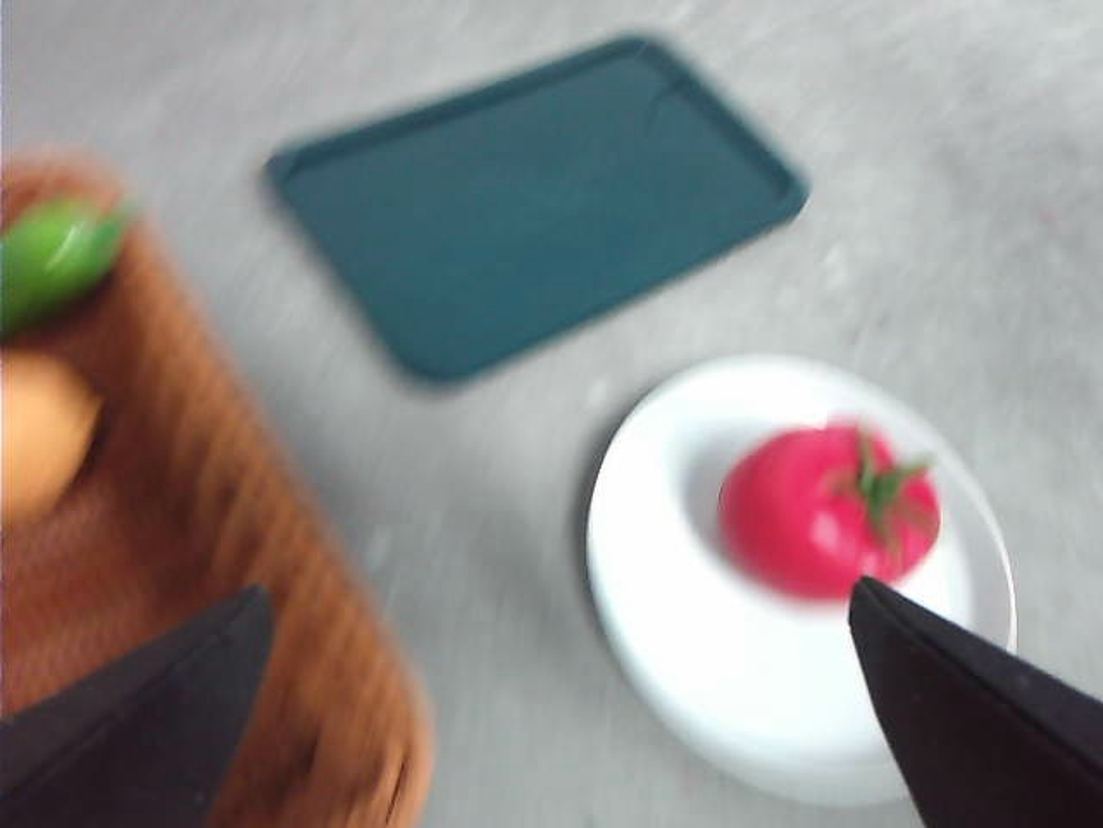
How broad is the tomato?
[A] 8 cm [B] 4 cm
A
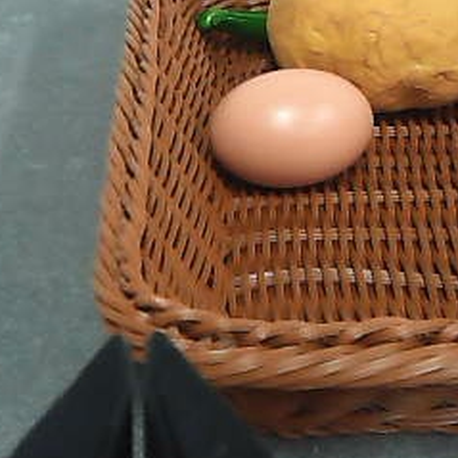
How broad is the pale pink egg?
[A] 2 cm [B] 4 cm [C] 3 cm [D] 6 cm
D
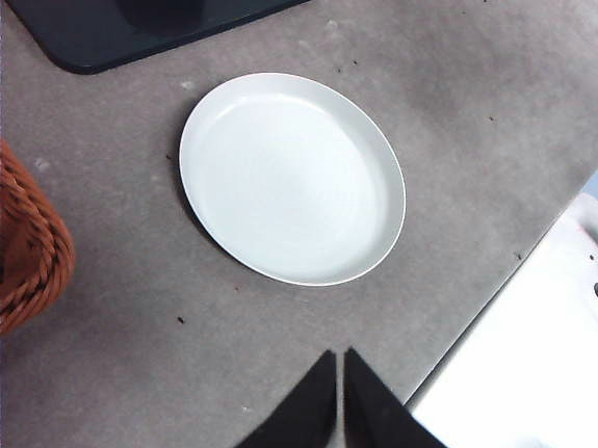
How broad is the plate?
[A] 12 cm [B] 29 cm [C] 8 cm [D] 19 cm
D
